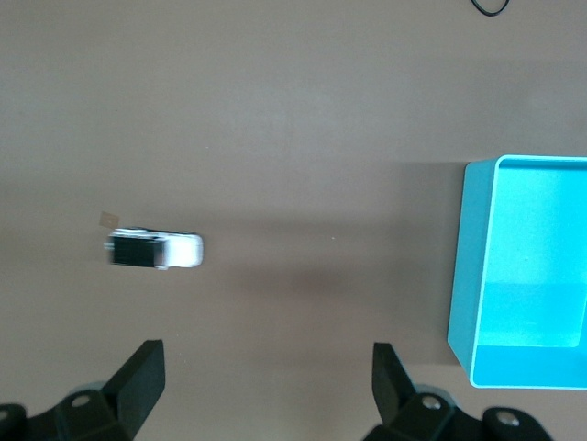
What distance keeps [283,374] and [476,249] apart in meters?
0.365

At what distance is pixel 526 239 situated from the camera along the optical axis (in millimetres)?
558

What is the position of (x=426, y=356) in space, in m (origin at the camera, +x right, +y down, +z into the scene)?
(0.220, 0.225, 0.592)

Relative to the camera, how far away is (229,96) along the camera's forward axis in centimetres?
52.5

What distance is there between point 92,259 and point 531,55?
2.425 ft

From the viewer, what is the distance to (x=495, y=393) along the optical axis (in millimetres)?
603

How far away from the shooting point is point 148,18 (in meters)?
0.507

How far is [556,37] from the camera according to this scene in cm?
51.0

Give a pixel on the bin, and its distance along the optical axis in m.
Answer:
(468, 277), 0.514 m

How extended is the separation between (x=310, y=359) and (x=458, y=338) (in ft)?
0.775

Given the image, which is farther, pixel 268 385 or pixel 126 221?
pixel 268 385

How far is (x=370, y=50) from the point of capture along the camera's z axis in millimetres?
514

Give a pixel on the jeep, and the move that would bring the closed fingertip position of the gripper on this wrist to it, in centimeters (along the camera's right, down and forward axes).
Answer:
(154, 251), offset (-18.0, -2.0, 31.4)

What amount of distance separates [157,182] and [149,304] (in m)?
0.201

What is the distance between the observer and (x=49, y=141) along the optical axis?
537 millimetres

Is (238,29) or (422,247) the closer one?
(238,29)

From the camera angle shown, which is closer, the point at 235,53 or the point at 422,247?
the point at 235,53

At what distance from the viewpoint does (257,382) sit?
23.67 inches

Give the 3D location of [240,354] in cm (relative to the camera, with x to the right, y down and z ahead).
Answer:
(-9.2, 22.1, 59.3)
